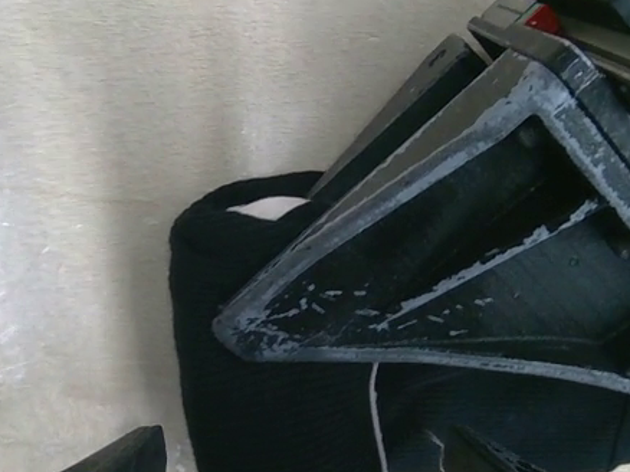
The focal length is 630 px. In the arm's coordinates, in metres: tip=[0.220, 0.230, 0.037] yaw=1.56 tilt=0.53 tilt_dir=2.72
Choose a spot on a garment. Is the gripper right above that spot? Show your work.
Garment: at (304, 429)
Where the gripper would land: (303, 436)
Gap right in the image ≈ 0.000 m
Gap up in the image ≈ 0.002 m
Image right, in the arm's axes = (cos(yaw), sin(yaw)) = (cos(1.56), sin(1.56)) = (0.011, 1.000)
Image up, in the arm's axes = (-sin(yaw), cos(yaw)) = (-1.000, 0.011)
Move = gap right × image right + gap up × image up = 0.000 × (0.011, 1.000) + 0.002 × (-1.000, 0.011) = (-0.002, 0.000) m
New position = tip + move = (0.220, 0.230) + (-0.002, 0.000) = (0.218, 0.230) m
Length of the move = √((-0.002)² + 0.000²) = 0.002 m
Lined up (within 0.02 m)? 0.002 < 0.02, so yes
